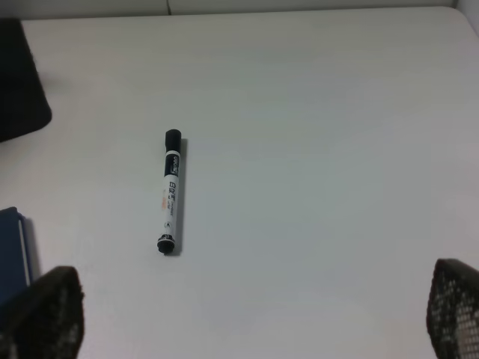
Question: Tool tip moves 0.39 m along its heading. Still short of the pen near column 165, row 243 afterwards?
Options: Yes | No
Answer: No

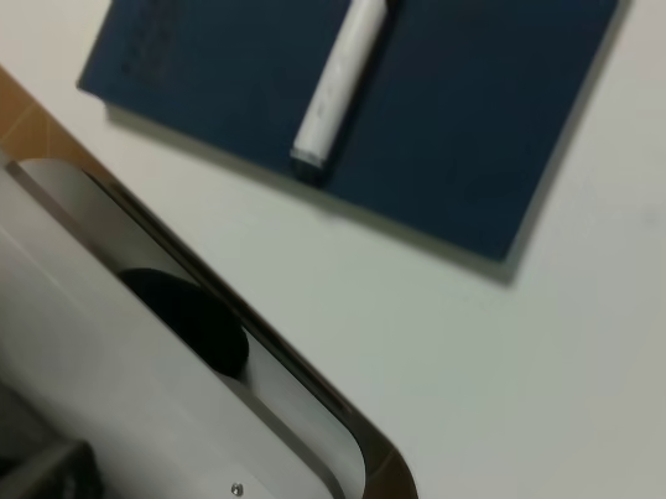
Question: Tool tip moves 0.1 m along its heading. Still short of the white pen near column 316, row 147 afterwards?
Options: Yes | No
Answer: Yes

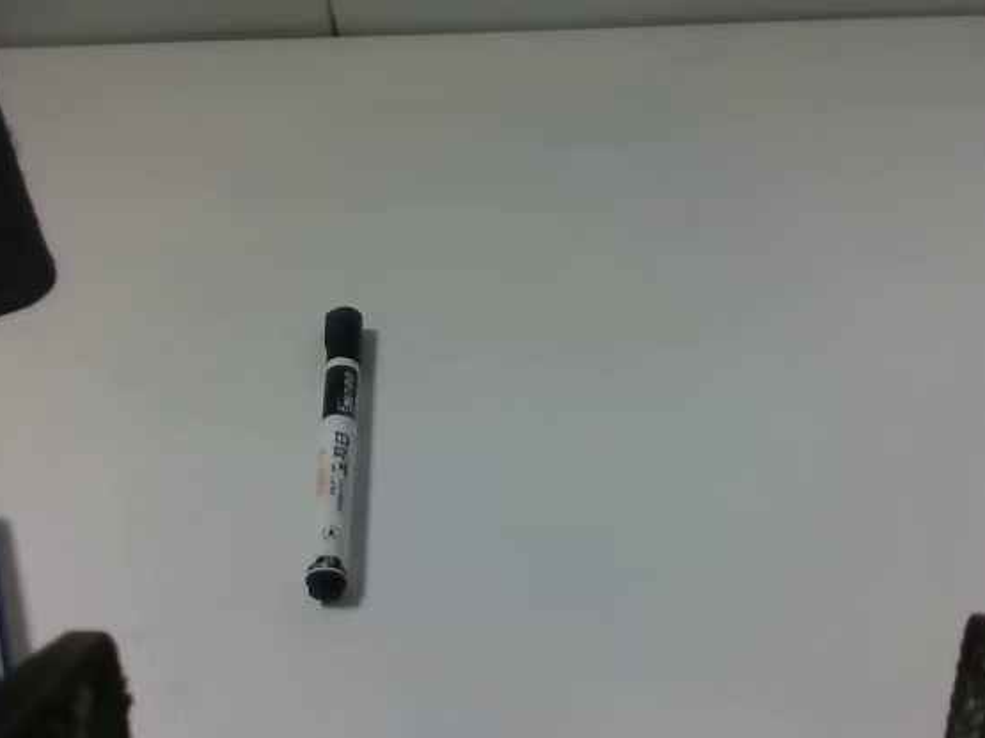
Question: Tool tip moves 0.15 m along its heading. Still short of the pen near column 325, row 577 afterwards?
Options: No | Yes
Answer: Yes

